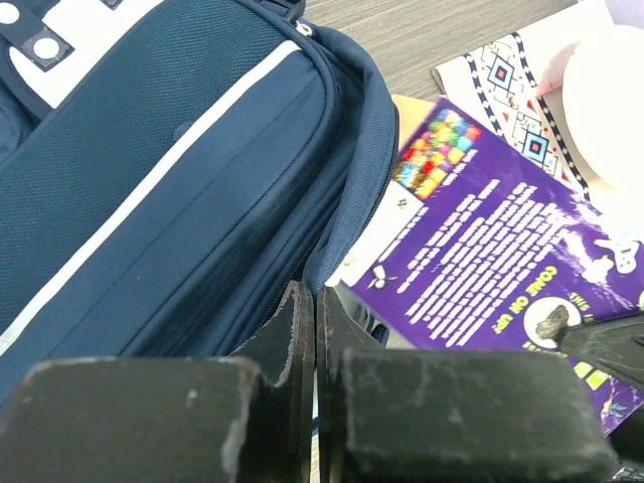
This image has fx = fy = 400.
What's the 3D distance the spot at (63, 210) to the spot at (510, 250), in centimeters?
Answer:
About 22.6 centimeters.
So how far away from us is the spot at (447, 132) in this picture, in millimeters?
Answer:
About 229 millimeters.
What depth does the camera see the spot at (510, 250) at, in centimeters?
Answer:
About 22.5 centimeters.
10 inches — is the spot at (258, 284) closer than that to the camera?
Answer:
Yes.
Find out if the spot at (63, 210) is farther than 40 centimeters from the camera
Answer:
No.
